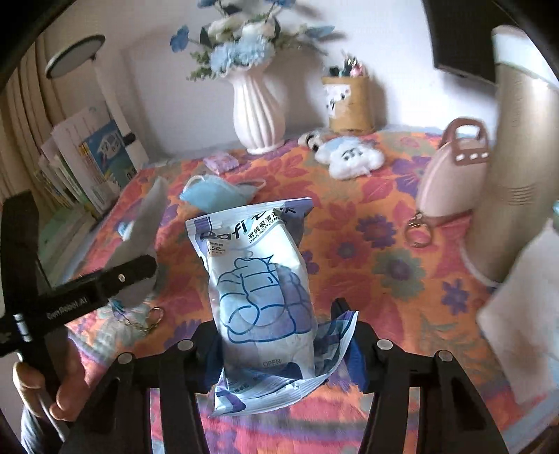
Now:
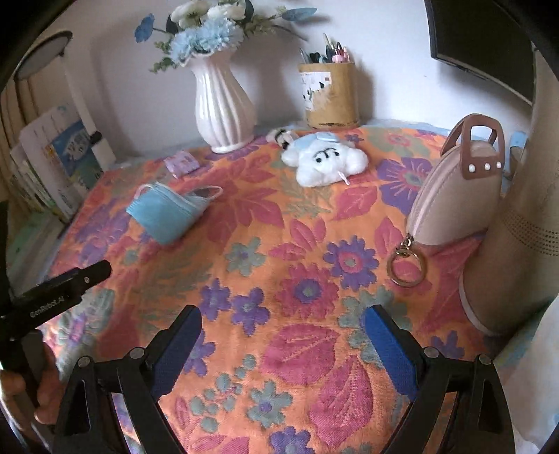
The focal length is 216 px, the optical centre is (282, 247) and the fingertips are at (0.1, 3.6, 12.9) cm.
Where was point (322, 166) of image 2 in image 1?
[349, 163]
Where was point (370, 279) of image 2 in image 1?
[392, 242]
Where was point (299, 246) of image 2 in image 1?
[337, 220]
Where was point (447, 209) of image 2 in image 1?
[445, 188]
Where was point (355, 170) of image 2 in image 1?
[375, 166]
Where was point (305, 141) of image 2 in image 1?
[334, 143]
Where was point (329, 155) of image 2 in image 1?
[355, 154]
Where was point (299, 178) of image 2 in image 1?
[331, 172]
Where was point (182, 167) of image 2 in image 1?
[224, 165]
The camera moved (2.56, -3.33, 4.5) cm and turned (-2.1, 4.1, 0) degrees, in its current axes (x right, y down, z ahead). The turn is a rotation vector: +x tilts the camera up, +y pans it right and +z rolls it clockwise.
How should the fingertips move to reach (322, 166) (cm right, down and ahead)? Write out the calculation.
In image 1: (349, 163)
Lens distortion: too large to triangulate
Estimated depth ≈ 19.3 cm
Right of the camera ≈ 3.8 cm
Down from the camera ≈ -7.7 cm
Offset = (right, down, depth) - fingertips = (3.8, -7.7, 19.3) - (0.1, 3.6, 12.9) = (3.7, -11.3, 6.4) cm
Between the fingers? no
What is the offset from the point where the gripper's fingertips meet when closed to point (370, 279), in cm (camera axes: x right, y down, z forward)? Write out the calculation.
In image 1: (392, 242)
Lens distortion: small
Without the rotation = (392, 242) rotated by (2.1, -4.1, 0) degrees = (373, 234)
Parallax in y = 234 - 279 = -45 px
Pixels from centre = 234 - 247 = -13 px
Depth = (focal length × move down - pixels from centre × move ahead) / parallax = (216 × (-3.33) - (-13) × 4.5) / (-45) = (-719.28 - (-58.5)) / (-45) = -660.78 / (-45) = 14.7 cm
Right of the camera ≈ 6.4 cm
Down from the camera ≈ 2.3 cm
Offset = (right, down, depth) - fingertips = (6.4, 2.3, 14.7) - (0.1, 3.6, 12.9) = (6.3, -1.3, 1.8) cm
Between the fingers? no
